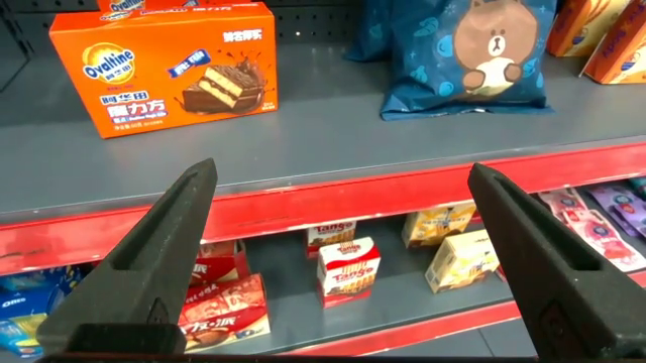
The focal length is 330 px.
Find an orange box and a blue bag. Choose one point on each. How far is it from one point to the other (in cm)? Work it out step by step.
Orange box: at (166, 66), depth ~ 30.1 cm
Blue bag: at (469, 50), depth ~ 33.1 cm
Offset across the image ~ 29.2 cm
Depth offset = 33.1 - 30.1 = 3.0 cm
Straight-line distance = sqrt(offset across the image**2 + depth offset**2) = sqrt(29.2**2 + 3.0**2) = 29.4 cm
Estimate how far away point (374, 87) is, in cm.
42.6
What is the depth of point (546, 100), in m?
0.409
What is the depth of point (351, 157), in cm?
32.1
